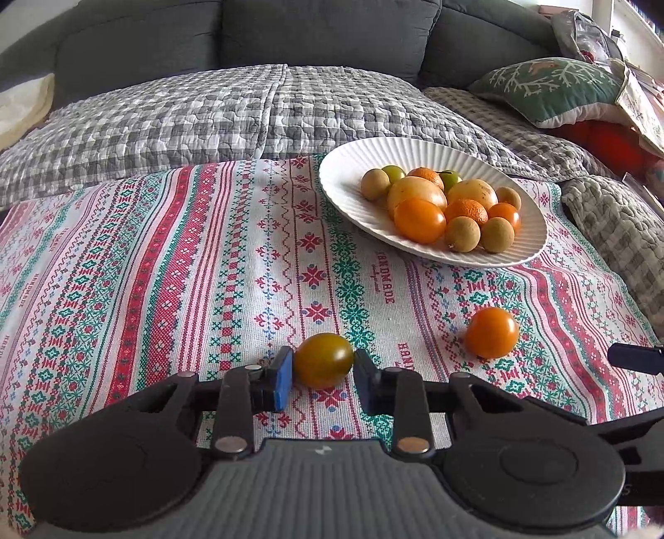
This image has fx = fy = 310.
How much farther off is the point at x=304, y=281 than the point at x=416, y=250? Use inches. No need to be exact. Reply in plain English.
Roughly 1in.
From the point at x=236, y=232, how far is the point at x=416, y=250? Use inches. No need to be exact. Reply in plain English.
I get 5in.
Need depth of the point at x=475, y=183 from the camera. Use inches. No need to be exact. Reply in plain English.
The depth is 10in.
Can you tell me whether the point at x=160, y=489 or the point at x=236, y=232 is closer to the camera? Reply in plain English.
That's the point at x=160, y=489.
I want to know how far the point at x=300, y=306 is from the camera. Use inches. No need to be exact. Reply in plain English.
It's 8in away.
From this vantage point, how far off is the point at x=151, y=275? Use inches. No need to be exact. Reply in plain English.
8in, roughly.
